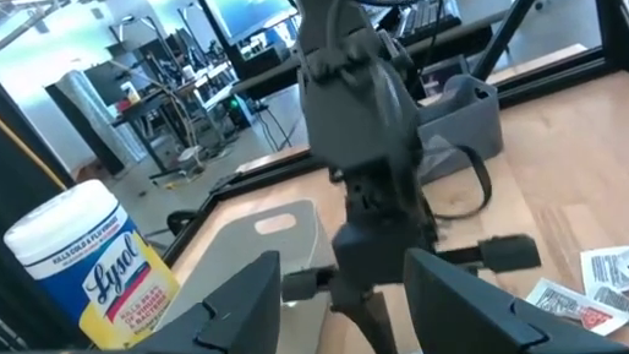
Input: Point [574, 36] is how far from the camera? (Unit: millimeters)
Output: 2727 millimeters
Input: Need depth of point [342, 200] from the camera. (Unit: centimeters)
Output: 60.4 centimeters
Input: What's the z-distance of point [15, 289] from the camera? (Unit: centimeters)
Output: 201.1 centimeters
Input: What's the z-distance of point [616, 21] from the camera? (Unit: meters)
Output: 0.555 meters
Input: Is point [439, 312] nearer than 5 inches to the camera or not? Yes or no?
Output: yes
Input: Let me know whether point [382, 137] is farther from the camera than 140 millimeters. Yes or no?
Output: yes
